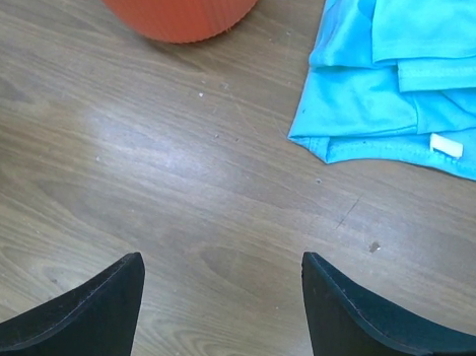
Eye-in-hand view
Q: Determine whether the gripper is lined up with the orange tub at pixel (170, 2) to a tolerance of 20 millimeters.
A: Nope.
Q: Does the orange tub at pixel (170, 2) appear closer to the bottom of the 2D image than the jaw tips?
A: Nope.
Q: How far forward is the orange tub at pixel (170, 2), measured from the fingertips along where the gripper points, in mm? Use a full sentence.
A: Along where the gripper points, the separation between its tips and the orange tub at pixel (170, 2) is 189 millimeters.
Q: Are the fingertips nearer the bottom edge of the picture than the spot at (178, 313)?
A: Nope.
